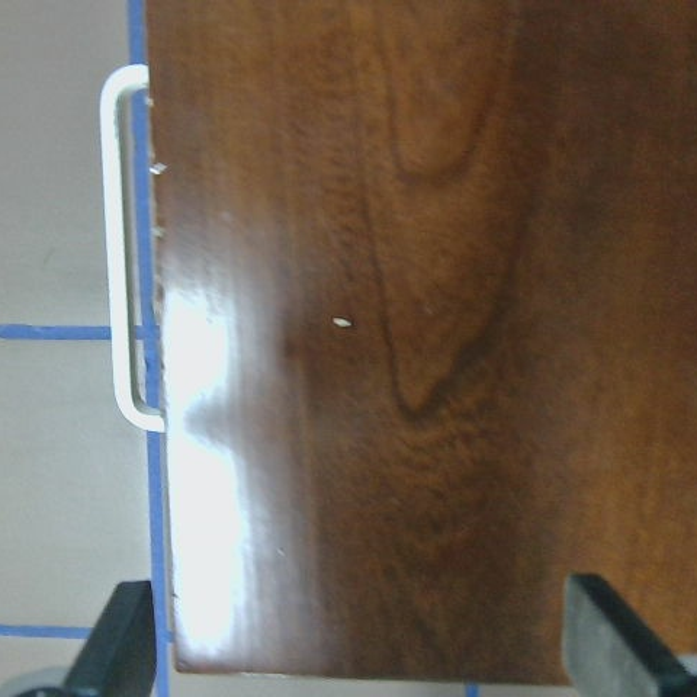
What forward distance along the approach axis separates the fingertips from the white handle (inches)? Format: JSON
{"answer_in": 6.2}
Which horizontal and vertical shift centers the end effector on the white handle (inches)? Format: JSON Positive means right and up.
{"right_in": -3.6, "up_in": 6.4}
